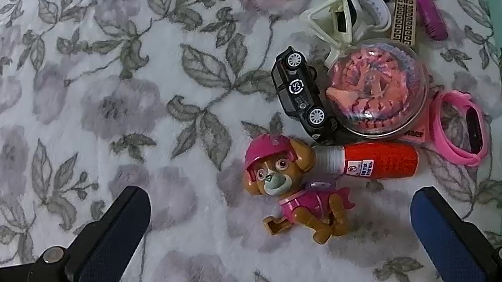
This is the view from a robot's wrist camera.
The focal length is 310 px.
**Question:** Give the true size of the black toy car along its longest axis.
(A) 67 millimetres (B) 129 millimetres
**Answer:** (A)

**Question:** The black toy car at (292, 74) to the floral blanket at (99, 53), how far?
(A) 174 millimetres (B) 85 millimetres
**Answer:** (A)

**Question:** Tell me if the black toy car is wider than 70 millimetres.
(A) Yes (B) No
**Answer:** (B)

